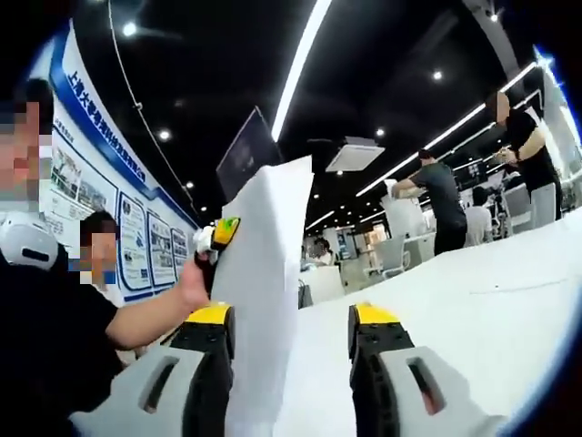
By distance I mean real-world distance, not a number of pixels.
- Distance of the point at [187, 217] relative to the point at [422, 307]? Answer in a sentence.
- distance from the point at [422, 307] to the point at [187, 217] is roughly 494.9 cm
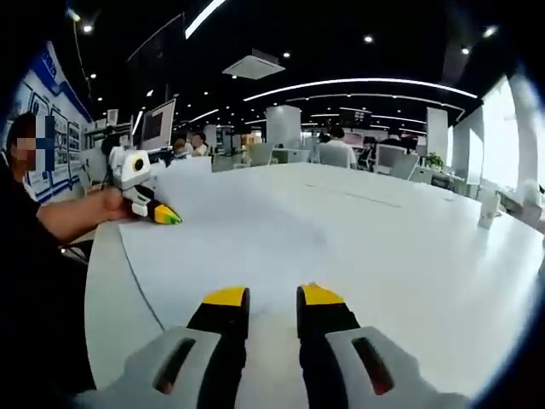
- Distance of the point at [157, 313] relative to the point at [254, 187]? Answer in a sentence.
- distance from the point at [254, 187] to the point at [157, 313] is roughly 44.6 cm
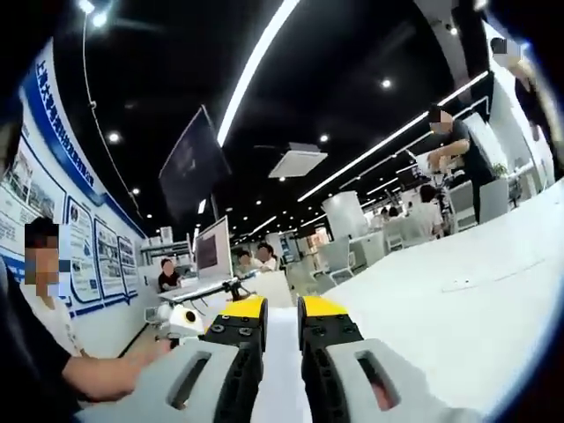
- Distance of the point at [378, 179] relative to the point at [375, 137]? Answer in a sentence.
- distance from the point at [375, 137] to the point at [378, 179] is roughly 226.6 cm
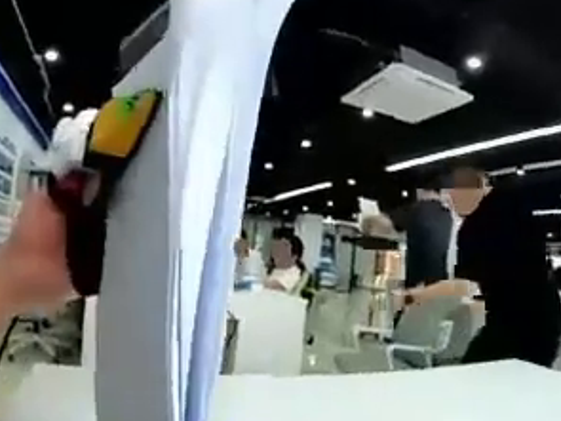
- Distance of the point at [282, 334] relative to the point at [295, 166]? Answer in a sentence.
- distance from the point at [295, 166] to the point at [282, 334] is roughly 371.3 cm
